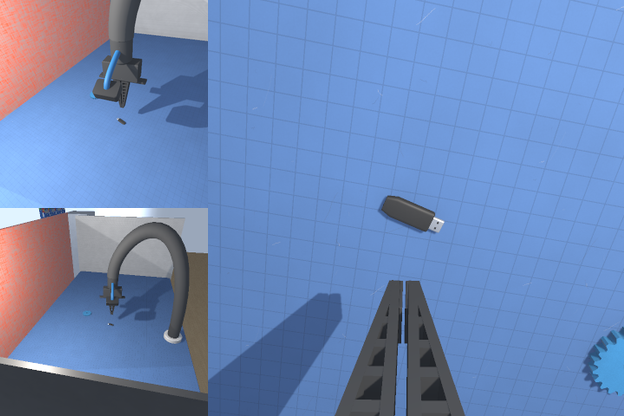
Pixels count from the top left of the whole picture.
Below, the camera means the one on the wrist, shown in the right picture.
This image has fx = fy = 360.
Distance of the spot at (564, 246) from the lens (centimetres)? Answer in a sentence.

The depth of the spot at (564, 246) is 21.8 centimetres.

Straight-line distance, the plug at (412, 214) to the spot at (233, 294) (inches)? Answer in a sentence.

The distance of the plug at (412, 214) from the spot at (233, 294) is about 5.0 inches.

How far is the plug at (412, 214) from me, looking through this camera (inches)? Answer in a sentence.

The plug at (412, 214) appears at a camera distance of 8.0 inches.

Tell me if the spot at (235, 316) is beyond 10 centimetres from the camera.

Yep

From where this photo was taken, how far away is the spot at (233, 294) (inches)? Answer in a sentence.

The camera sees the spot at (233, 294) at a depth of 8.9 inches.

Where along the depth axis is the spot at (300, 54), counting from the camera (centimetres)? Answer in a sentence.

The spot at (300, 54) appears at a camera distance of 17.9 centimetres.

